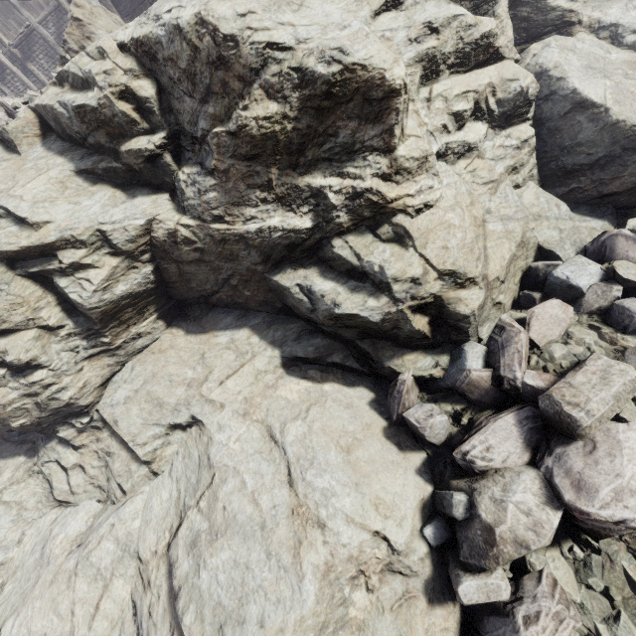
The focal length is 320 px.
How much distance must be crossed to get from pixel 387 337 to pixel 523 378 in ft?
6.39

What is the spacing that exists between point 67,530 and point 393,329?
7.41m

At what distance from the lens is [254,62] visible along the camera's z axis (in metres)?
3.65

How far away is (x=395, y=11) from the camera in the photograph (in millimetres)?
4633

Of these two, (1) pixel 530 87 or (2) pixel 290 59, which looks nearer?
(2) pixel 290 59

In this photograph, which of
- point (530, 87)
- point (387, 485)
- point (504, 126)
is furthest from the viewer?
point (504, 126)

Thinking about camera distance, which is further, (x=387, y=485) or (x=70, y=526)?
(x=70, y=526)

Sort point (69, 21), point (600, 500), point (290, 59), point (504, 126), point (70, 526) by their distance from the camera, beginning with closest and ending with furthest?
1. point (600, 500)
2. point (290, 59)
3. point (504, 126)
4. point (70, 526)
5. point (69, 21)

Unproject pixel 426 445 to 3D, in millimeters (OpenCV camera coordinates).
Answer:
(1660, 1948, 4852)

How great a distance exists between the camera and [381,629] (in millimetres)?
3709

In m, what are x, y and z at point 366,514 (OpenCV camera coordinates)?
(0.63, 2.57, 4.17)

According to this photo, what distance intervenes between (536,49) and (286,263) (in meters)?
6.06

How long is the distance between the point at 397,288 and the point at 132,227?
4.22m

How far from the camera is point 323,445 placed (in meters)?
4.91

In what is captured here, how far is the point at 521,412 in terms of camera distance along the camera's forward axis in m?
4.07

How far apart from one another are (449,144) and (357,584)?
6.31 metres

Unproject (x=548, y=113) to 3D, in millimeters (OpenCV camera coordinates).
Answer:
(4004, -3555, 5535)

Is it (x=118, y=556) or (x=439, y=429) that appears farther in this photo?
(x=118, y=556)

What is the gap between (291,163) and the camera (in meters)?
4.33

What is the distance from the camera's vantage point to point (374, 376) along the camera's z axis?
5.85 m

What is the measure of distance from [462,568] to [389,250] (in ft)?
13.1

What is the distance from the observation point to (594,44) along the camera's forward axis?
5.73 meters

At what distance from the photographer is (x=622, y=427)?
3.54m
